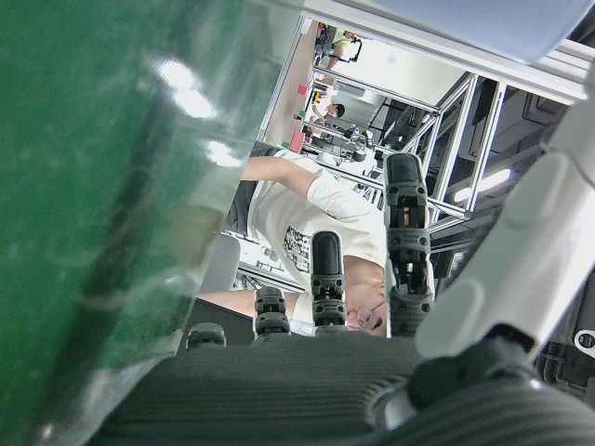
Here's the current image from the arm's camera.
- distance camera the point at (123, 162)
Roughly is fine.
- 9 cm.
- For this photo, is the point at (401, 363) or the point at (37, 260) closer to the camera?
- The point at (37, 260).
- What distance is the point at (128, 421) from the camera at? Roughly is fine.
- 9 cm.
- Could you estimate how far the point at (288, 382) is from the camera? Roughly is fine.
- 9 cm.
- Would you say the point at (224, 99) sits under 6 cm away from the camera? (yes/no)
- No.
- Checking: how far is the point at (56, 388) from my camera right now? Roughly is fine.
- 9 cm.
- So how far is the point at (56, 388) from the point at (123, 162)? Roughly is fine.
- 5 cm.
